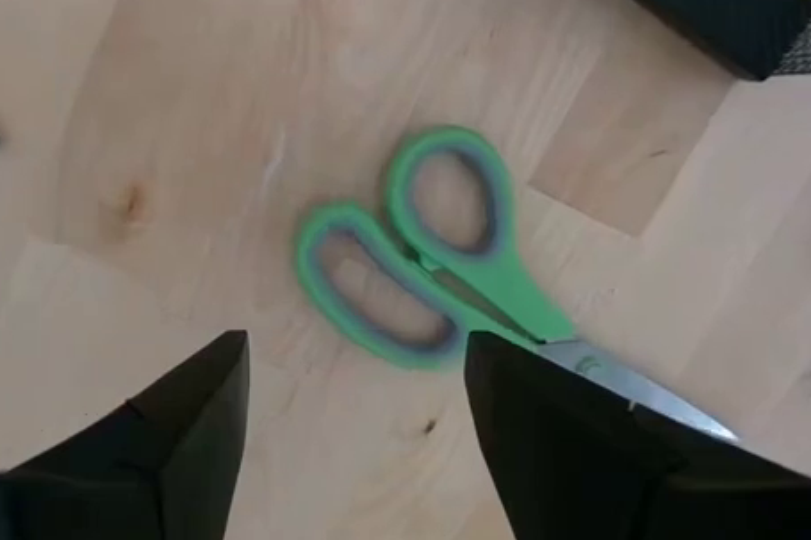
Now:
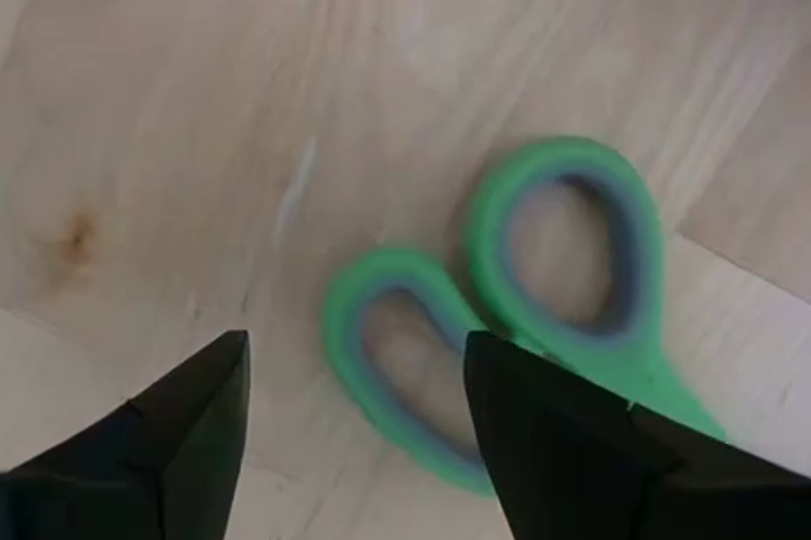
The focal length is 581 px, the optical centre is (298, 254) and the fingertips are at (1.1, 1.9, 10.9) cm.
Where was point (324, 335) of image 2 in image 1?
[297, 265]
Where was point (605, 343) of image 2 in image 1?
[480, 261]
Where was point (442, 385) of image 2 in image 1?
[378, 292]
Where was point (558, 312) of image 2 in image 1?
[451, 242]
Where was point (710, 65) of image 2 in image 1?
[539, 75]
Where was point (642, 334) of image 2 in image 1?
[505, 254]
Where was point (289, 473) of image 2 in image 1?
[276, 362]
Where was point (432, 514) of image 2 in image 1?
[379, 386]
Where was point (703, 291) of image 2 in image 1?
[548, 224]
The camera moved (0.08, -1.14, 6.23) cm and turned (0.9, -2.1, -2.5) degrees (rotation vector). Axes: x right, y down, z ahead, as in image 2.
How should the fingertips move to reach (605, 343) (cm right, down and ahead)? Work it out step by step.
In image 1: (480, 261)
Lens distortion: small
Corrected for the turn = (480, 261) rotated by (-0.9, 2.1, 2.5) degrees = (503, 279)
Disparity in x = 503 - 605 = -102 px
Pixels from centre = 503 - 298 = 205 px
Depth = (focal length * move right - pixels from centre * move ahead) / disparity = (581 * 0.08 - 205 * 6.23) / (-102) = (46.48 - 1277.15) / (-102) = -1230.67 / (-102) = 12.1 cm
Right of the camera = (x - centre x) * depth / focal length = (605 - 298) * 12.1 / 581 = 6.4 cm
Down from the camera = (y - centre y) * depth / focal length = (343 - 254) * 12.1 / 581 = 1.9 cm
Offset = (right, down, depth) - fingertips = (6.4, 1.9, 12.1) - (1.1, 1.9, 10.9) = (5.3, 0.0, 1.2) cm
Between the fingers? no
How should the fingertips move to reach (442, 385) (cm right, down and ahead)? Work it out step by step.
In image 1: (378, 292)
Lens distortion: small
Corrected for the turn = (378, 292) rotated by (-0.9, 2.1, 2.5) degrees = (398, 305)
Disparity in y = 305 - 385 = -80 px
Pixels from centre = 305 - 254 = 51 px
Depth = (focal length * move down - pixels from centre * move ahead) / disparity = (581 * (-1.14) - 51 * 6.23) / (-80) = (-662.34 - 317.73) / (-80) = -980.07 / (-80) = 12.3 cm
Right of the camera = (x - centre x) * depth / focal length = (442 - 298) * 12.3 / 581 = 3.0 cm
Down from the camera = (y - centre y) * depth / focal length = (385 - 254) * 12.3 / 581 = 2.8 cm
Offset = (right, down, depth) - fingertips = (3.0, 2.8, 12.3) - (1.1, 1.9, 10.9) = (1.9, 0.9, 1.4) cm
Between the fingers? maybe
